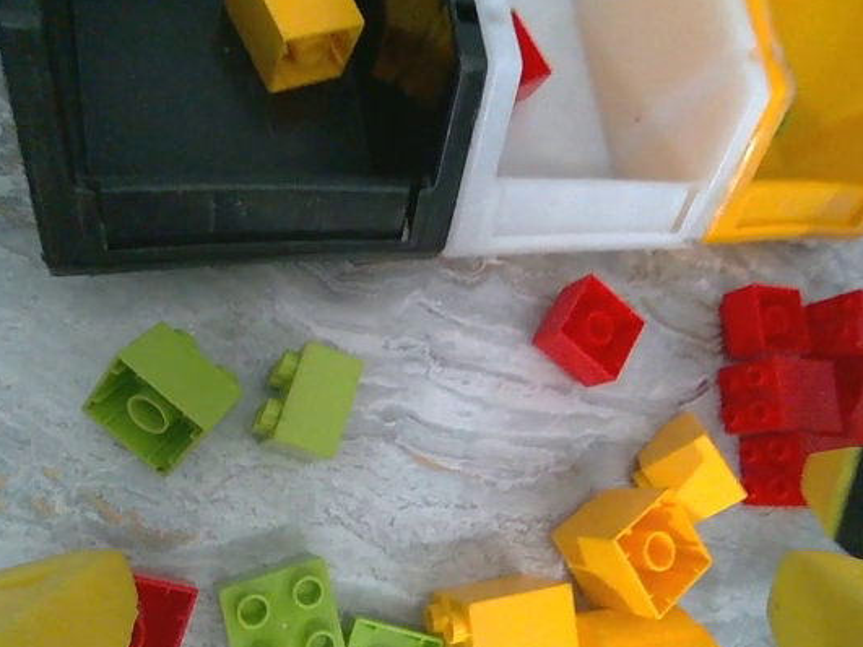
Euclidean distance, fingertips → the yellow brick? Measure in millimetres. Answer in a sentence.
The distance from the fingertips to the yellow brick is 196mm.
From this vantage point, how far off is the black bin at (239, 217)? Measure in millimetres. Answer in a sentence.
The picture puts the black bin at a depth of 185mm.
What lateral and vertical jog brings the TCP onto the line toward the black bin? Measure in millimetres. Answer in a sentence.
Getting the TCP in line with the black bin takes 61mm left and 26mm up.
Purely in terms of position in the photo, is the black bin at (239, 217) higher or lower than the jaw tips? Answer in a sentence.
The black bin at (239, 217) is higher in the photo.
